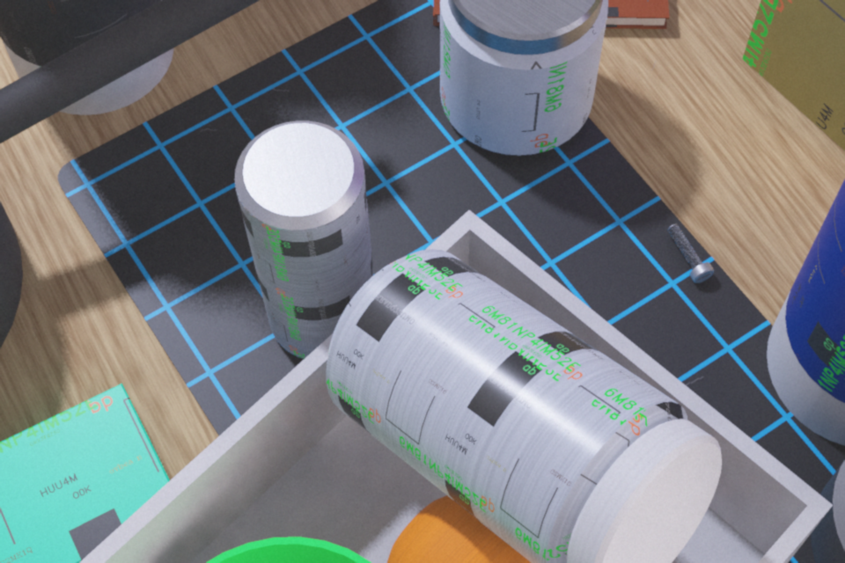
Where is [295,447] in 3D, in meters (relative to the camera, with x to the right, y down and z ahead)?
(-0.058, 0.075, 0.620)

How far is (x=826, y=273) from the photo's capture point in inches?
22.10

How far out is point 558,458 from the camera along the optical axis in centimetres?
48.1

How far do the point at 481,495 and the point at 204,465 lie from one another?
0.406 ft

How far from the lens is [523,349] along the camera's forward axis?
1.673ft

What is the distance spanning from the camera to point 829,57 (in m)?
0.684

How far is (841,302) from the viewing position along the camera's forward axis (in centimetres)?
55.5

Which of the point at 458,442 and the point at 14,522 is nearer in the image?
the point at 458,442

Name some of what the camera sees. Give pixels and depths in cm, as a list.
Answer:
- jar [519, 417]: 49.3 cm

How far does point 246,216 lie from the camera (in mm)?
561

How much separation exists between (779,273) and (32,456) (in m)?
0.372

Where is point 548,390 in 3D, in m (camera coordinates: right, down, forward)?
(0.046, 0.040, 0.495)

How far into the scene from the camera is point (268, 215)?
0.547m

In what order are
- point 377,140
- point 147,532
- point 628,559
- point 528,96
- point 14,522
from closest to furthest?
point 628,559
point 147,532
point 14,522
point 528,96
point 377,140

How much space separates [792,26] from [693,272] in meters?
0.139

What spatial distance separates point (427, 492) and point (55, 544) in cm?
16.7

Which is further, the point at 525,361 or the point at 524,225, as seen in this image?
the point at 524,225

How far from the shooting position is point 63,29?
0.672 meters
